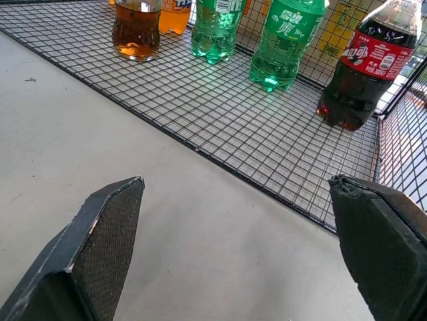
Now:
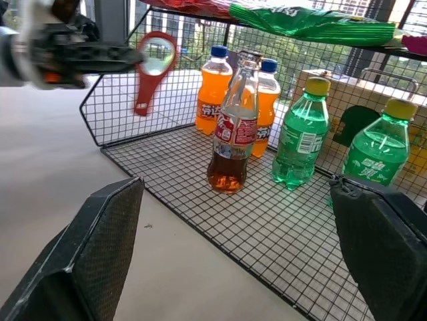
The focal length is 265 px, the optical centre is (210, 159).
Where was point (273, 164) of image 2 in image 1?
[193, 34]
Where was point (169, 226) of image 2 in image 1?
[57, 83]
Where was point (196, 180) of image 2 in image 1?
[100, 46]
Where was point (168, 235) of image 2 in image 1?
[55, 90]
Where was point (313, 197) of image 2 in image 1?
[235, 71]
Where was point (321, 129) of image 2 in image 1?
out of view
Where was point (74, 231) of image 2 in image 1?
on the gripper
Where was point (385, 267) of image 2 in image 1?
on the gripper
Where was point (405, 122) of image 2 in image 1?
out of view
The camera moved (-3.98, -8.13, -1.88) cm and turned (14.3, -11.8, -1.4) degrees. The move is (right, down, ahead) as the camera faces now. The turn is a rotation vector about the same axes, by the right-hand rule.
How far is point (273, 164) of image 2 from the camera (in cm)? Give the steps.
Match in image 1: (193, 34)
Lens distortion: small
Corrected for the turn = (193, 34) rotated by (-14.3, 11.8, 1.4) degrees = (249, 107)
Parallax in y = 107 − 164 = -57 px
Pixels from centre = 107 − 159 = -52 px
Depth = (focal length × move down − pixels from centre × move ahead) ÷ parallax = (265 × (-8.13) − (-52) × (-1.88)) ÷ (-57) = (-2154.45 − 97.76) ÷ (-57) = -2252.21 ÷ (-57) = 39.5 cm
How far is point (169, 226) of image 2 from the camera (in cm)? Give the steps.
Match in image 1: (57, 83)
Lens distortion: small
Corrected for the turn = (57, 83) rotated by (-14.3, 11.8, 1.4) degrees = (128, 152)
Parallax in y = 152 − 226 = -74 px
Pixels from centre = 152 − 159 = -7 px
Depth = (focal length × move down − pixels from centre × move ahead) ÷ parallax = (265 × (-8.13) − (-7) × (-1.88)) ÷ (-74) = (-2154.45 − 13.16) ÷ (-74) = -2167.61 ÷ (-74) = 29.3 cm
